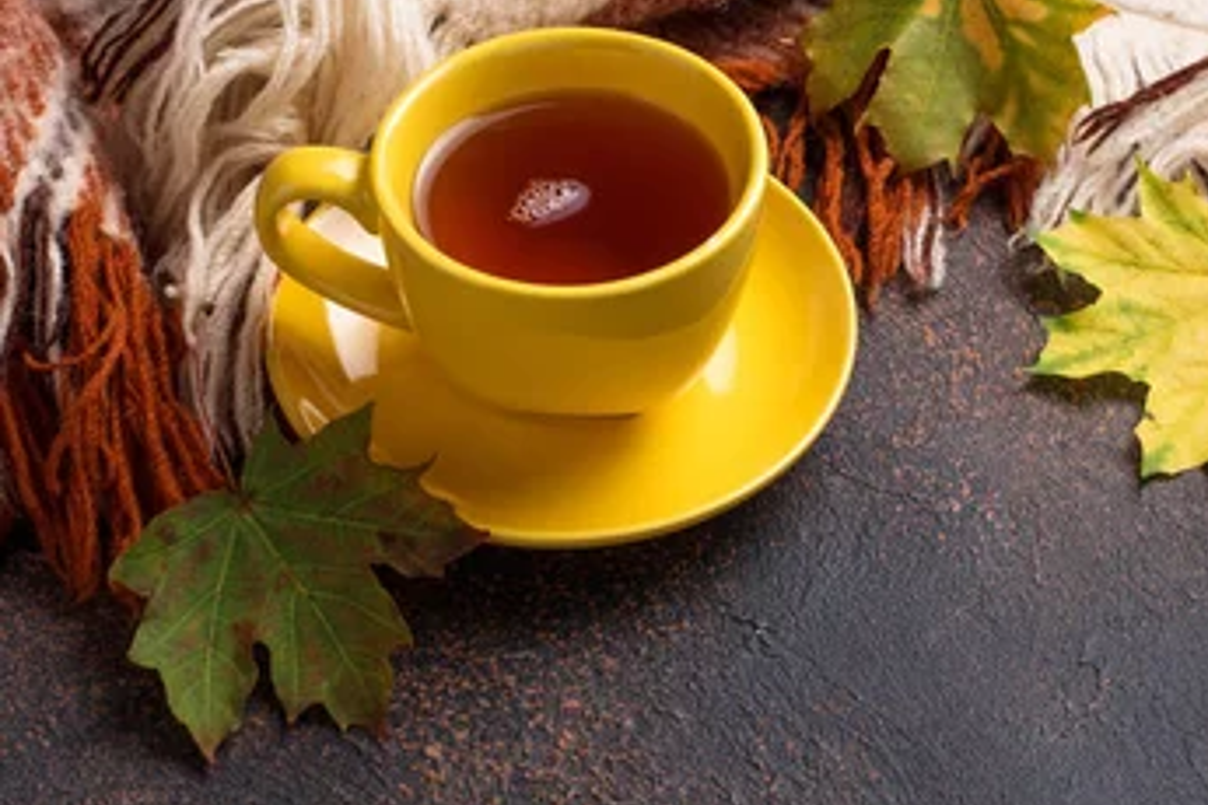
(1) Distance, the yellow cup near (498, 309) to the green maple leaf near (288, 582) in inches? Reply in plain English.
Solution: Roughly 3.5 inches.
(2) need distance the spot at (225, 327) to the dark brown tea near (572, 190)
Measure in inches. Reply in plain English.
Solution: They're about 4.1 inches apart.
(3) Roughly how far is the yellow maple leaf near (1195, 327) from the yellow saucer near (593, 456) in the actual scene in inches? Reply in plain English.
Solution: 6.8 inches or so.
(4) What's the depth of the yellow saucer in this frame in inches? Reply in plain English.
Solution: That's 28.9 inches.
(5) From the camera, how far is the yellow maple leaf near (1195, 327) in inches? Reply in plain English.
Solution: Approximately 31.0 inches.
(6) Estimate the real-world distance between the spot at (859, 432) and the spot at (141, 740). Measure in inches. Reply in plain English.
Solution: My estimate is 8.1 inches.
